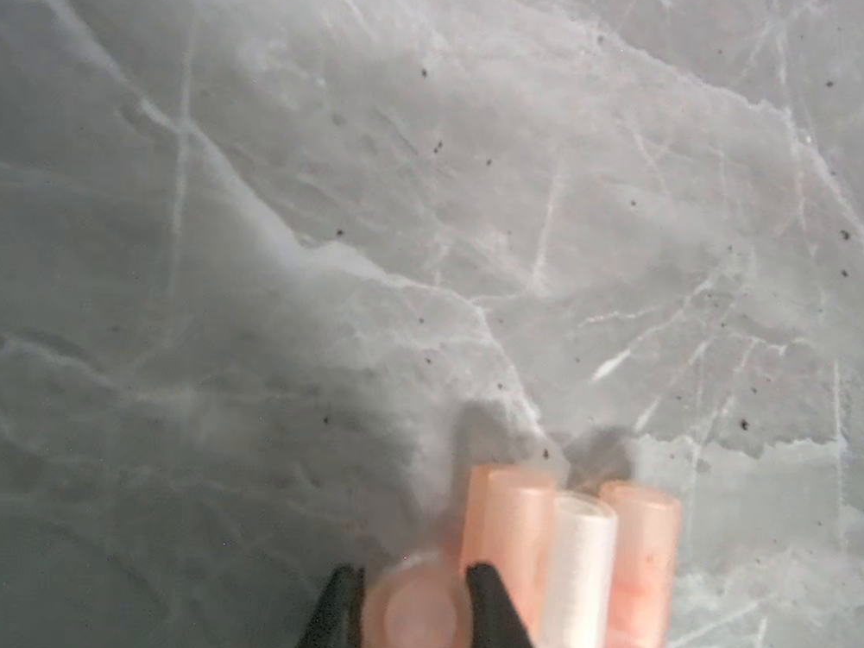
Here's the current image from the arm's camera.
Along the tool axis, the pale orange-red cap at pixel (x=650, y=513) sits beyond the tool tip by 2.0cm.
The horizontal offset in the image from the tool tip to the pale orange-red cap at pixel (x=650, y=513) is 4.7cm to the right.
